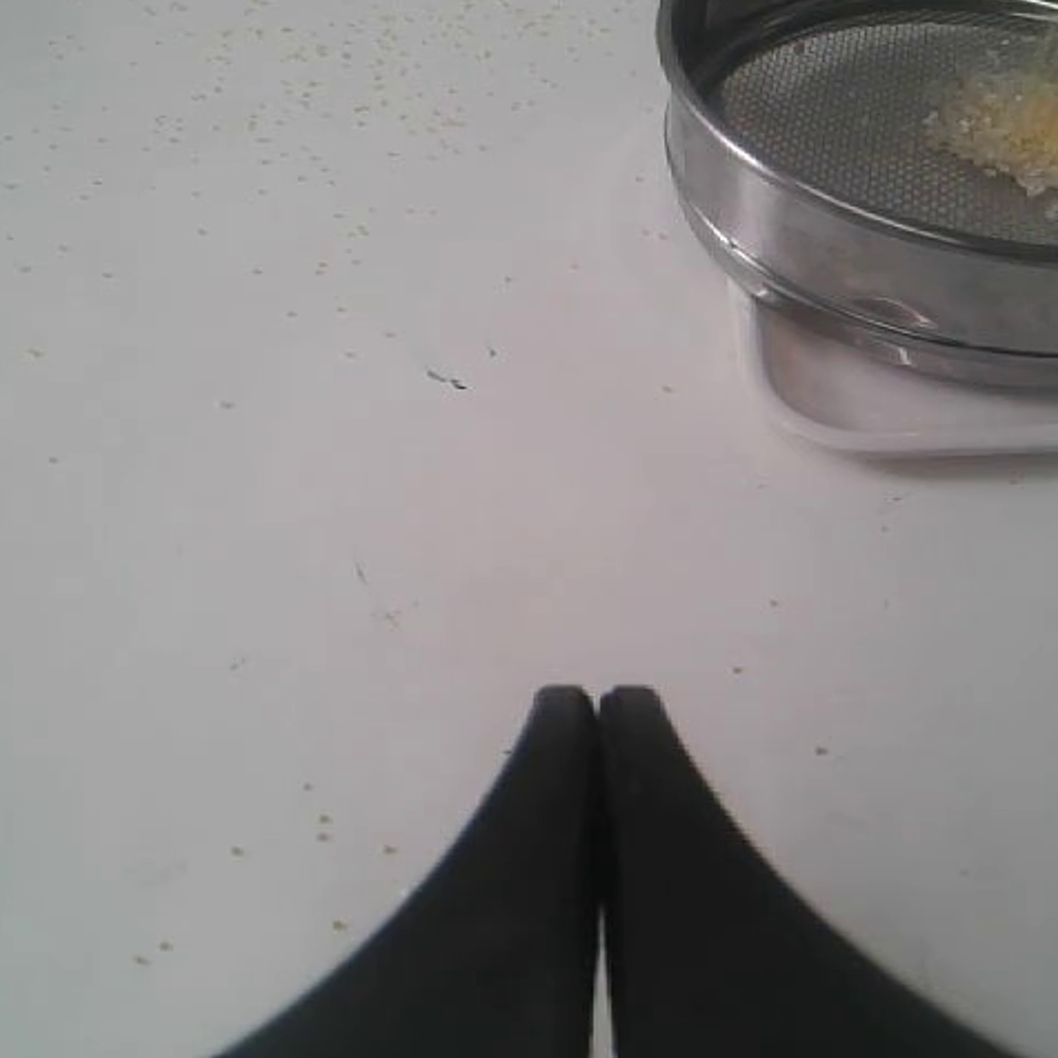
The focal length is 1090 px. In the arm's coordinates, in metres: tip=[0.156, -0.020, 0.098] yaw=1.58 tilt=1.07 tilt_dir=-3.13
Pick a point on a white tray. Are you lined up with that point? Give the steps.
White tray: pixel (845, 401)
Where the gripper would land if lowered straight down: (596, 1037)
Gap right in the image ≈ 0.071 m
Gap up in the image ≈ 0.161 m
Image right, in the arm's axes = (cos(yaw), sin(yaw)) = (cos(1.58), sin(1.58)) = (-0.009, 1.000)
Image up, in the arm's axes = (-sin(yaw), cos(yaw)) = (-1.000, -0.009)
Move = gap right × image right + gap up × image up = 0.071 × (-0.009, 1.000) + 0.161 × (-1.000, -0.009) = (-0.162, 0.070) m
Goal = tip + move = (0.156, -0.020) + (-0.162, 0.070) = (-0.006, 0.050) m
Distance to move = √((-0.162)² + 0.070²) = 0.176 m
Lined up (within 0.02 m)? 0.176 ≥ 0.02, so no
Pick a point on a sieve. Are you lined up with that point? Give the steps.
Sieve: pixel (961, 285)
Where the gripper would land if lowered straight down: (596, 1037)
Gap right in the image ≈ 0.090 m
Gap up in the image ≈ 0.156 m
Image right, in the arm's axes = (cos(yaw), sin(yaw)) = (cos(1.58), sin(1.58)) = (-0.009, 1.000)
Image up, in the arm's axes = (-sin(yaw), cos(yaw)) = (-1.000, -0.009)
Move = gap right × image right + gap up × image up = 0.090 × (-0.009, 1.000) + 0.156 × (-1.000, -0.009) = (-0.157, 0.089) m
Goal = tip + move = (0.156, -0.020) + (-0.157, 0.089) = (-0.001, 0.069) m
Distance to move = √((-0.157)² + 0.089²) = 0.180 m
Lined up (within 0.02 m)? 0.180 ≥ 0.02, so no
